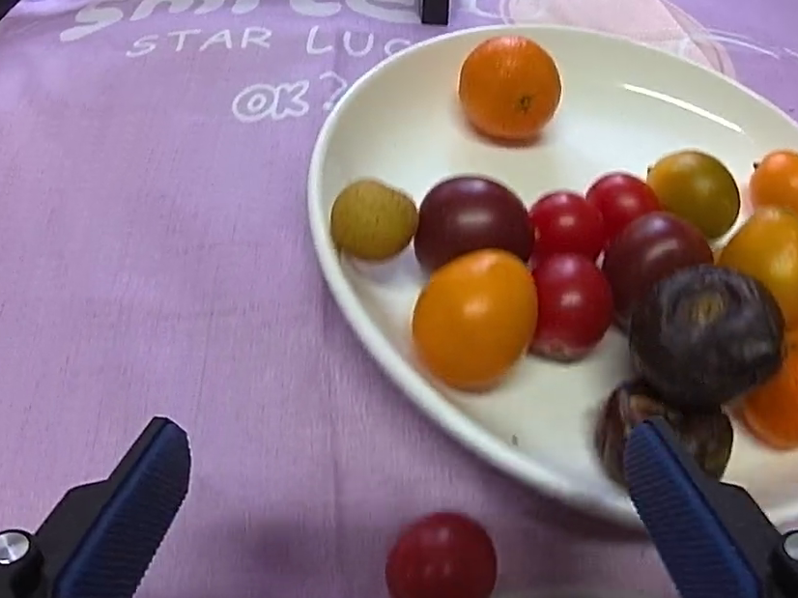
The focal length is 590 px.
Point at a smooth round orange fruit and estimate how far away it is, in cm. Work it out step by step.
Position in the image: (475, 313)
Opposite edges: (433, 274), (518, 359)
Size in pixels = sqrt((518 - 433)^2 + (359 - 274)^2) = 120 px
Actual size: about 3.4 cm
Depth = focal length * actual size / size in pixels = 590 * 3.4 / 120 = 16.7 cm
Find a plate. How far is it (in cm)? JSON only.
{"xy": [637, 103], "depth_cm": 28.3}
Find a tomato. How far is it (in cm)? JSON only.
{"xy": [443, 557], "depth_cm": 13.2}
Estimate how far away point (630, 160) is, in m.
0.264
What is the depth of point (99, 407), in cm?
17.3
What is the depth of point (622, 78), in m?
0.287
